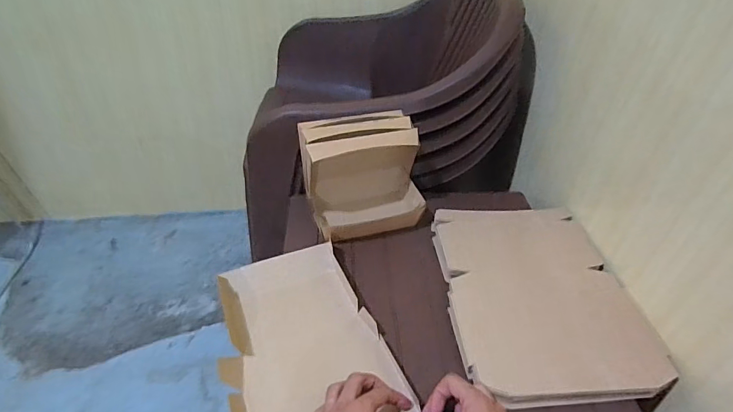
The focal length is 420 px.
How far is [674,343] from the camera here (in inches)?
21.05

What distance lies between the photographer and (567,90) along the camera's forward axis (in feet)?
2.474

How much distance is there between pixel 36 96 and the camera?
1.361 metres

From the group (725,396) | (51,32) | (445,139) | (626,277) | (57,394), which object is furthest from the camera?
(51,32)

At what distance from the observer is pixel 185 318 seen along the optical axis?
1.298m

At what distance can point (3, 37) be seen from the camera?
1231 mm

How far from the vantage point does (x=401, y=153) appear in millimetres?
785

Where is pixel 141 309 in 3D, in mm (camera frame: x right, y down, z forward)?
(-692, 317, 1299)

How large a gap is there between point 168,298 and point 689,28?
1412mm

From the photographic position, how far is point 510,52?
74.6cm

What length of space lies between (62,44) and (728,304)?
1.629m

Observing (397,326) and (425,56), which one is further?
(425,56)

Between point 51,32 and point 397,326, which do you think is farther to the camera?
point 51,32

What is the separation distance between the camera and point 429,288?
0.631m

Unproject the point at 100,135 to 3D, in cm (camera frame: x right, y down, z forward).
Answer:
(-89.4, -23.9, 142.3)

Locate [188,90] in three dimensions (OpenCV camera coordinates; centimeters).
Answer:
(-57.5, -37.2, 136.6)

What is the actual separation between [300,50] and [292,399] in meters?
0.942

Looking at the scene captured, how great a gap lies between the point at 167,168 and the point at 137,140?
0.144 m

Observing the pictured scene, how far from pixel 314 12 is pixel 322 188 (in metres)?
0.713

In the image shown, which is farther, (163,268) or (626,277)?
(163,268)

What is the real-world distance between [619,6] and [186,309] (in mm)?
1319

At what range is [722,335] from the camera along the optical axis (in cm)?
47.4

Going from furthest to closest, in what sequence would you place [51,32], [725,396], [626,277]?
[51,32]
[626,277]
[725,396]
